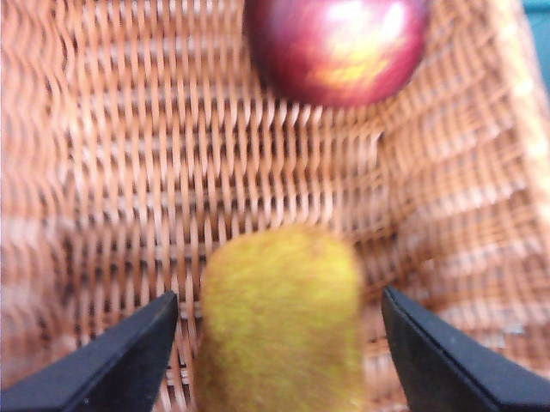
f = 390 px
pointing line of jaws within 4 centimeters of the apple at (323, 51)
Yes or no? No.
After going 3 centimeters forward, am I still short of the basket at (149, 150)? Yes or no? Yes.
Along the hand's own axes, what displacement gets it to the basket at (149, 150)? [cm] Left: 5.5 centimeters / up: 3.6 centimeters / forward: 5.4 centimeters.
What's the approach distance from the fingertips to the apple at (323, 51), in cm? 3.2 centimeters.
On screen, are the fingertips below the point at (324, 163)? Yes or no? Yes.
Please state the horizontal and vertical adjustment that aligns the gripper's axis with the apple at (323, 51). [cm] Right: 1.3 centimeters / up: 7.4 centimeters.
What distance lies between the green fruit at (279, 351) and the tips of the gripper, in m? 0.020 meters.
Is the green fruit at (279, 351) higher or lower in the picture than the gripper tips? Lower.
